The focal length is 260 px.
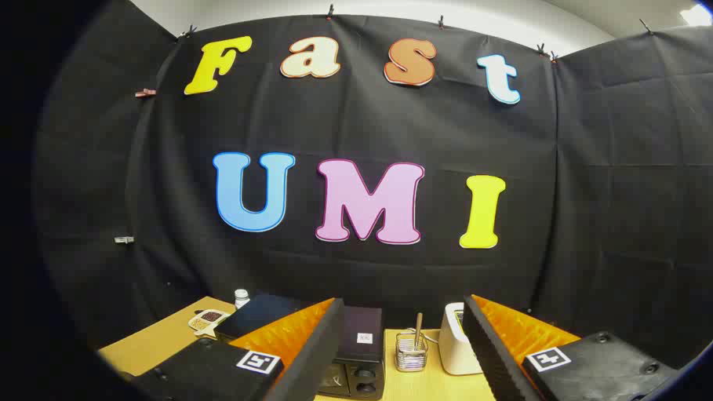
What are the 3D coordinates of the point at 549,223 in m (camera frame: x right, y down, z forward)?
(0.770, 0.116, 0.825)

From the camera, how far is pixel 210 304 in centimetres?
82.1

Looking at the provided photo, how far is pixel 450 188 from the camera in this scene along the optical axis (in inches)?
32.88

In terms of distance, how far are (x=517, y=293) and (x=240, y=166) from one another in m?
1.228

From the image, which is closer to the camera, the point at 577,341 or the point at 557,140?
the point at 577,341

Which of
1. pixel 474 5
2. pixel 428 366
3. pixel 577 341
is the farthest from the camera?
pixel 474 5

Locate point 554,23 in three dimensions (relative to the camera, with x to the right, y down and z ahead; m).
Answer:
(1.018, -1.148, 0.743)

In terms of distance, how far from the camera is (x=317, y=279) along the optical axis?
88.3 centimetres

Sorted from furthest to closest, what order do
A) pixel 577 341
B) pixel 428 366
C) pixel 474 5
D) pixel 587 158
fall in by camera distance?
pixel 474 5
pixel 587 158
pixel 428 366
pixel 577 341

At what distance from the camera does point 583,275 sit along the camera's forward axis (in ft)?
2.107

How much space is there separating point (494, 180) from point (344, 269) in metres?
0.650

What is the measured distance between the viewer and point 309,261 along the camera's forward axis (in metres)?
0.880

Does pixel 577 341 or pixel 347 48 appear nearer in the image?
pixel 577 341

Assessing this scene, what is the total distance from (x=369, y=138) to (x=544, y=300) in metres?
1.057

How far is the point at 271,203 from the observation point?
87.0 cm

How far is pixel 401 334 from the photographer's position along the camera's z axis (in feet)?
2.091

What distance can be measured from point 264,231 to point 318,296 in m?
0.329

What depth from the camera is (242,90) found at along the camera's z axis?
0.832 metres

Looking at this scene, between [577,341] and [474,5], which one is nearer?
[577,341]

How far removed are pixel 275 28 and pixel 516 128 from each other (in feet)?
3.598

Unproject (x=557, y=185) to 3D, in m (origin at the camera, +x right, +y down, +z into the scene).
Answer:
(0.799, -0.064, 0.805)

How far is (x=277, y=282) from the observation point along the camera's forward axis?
89.1cm

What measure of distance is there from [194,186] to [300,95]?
565 mm
